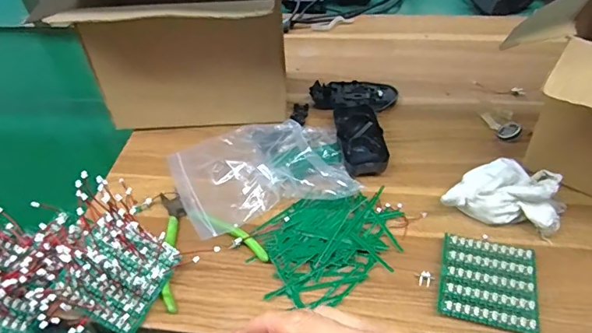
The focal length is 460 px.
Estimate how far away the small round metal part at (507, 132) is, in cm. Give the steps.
Endpoints: (497, 137), (521, 125)
True span ≈ 3.3 cm
Span in pixels = √((521 - 497)² + (137 - 125)²) = 27 px
Distance = focal length · true span / span in pixels = 460 · 3.3 / 27 = 56.2 cm
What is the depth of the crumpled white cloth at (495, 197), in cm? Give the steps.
Endpoints: (442, 195), (559, 227)
True span ≈ 12.5 cm
Span in pixels = √((559 - 442)² + (227 - 195)²) = 121 px
Distance = focal length · true span / span in pixels = 460 · 12.5 / 121 = 47.5 cm
